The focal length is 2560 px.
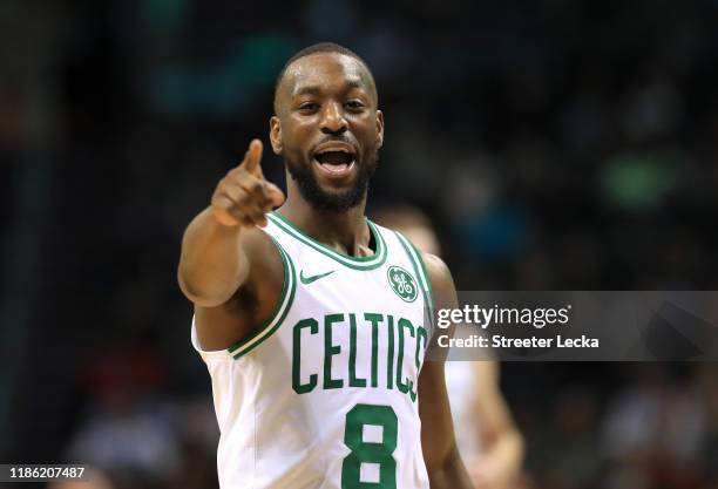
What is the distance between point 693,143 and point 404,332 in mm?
14764

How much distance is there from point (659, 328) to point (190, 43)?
13554 millimetres

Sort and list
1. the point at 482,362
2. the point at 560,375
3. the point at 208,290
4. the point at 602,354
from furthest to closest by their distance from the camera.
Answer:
the point at 560,375
the point at 482,362
the point at 602,354
the point at 208,290

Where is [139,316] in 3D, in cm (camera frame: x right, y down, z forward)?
(-180, 59, 2094)

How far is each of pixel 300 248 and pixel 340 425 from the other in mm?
692

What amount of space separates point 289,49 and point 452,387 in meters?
9.40

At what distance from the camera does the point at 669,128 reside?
75.9ft

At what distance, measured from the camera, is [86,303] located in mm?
21562

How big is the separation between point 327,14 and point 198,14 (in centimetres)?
128

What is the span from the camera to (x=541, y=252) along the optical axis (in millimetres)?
21437

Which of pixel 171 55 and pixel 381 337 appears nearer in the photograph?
pixel 381 337

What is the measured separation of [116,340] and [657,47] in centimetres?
636

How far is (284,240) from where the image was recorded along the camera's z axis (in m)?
8.38

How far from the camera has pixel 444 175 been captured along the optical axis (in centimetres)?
2291

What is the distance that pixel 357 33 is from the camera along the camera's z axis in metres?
24.8

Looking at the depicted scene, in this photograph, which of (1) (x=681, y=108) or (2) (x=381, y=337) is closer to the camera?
(2) (x=381, y=337)

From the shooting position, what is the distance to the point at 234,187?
22.4 feet

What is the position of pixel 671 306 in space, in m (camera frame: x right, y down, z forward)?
(1.51, 0.30, 12.37)

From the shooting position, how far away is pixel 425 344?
8844 millimetres

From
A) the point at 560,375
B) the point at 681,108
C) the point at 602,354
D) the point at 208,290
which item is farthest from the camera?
the point at 681,108

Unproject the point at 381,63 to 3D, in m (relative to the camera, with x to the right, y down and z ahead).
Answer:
(0.22, -1.72, 24.33)

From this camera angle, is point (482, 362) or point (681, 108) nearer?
point (482, 362)

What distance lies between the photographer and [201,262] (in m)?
7.16
